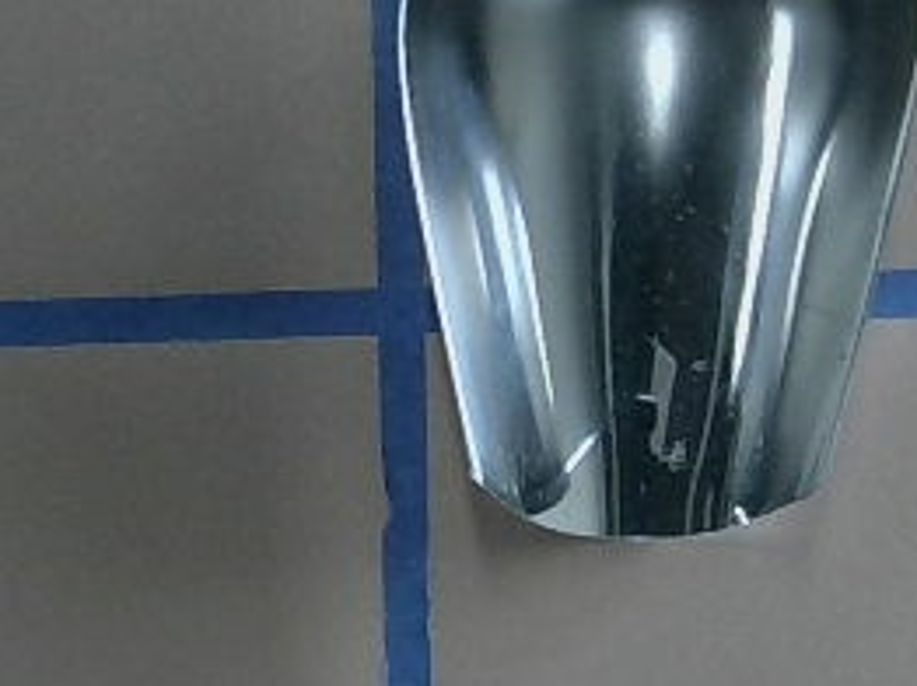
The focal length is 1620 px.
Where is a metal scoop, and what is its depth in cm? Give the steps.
Location: (659, 201)
Edge pixels: (400, 71), (915, 71)
Span in pixels = 915 − 400 = 515 px
True span ≈ 9.6 cm
Distance = focal length × true span ÷ span in pixels = 1620 × 9.6 ÷ 515 = 30.2 cm
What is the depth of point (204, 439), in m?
0.348
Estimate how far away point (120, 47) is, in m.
0.349
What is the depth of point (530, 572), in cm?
34.3
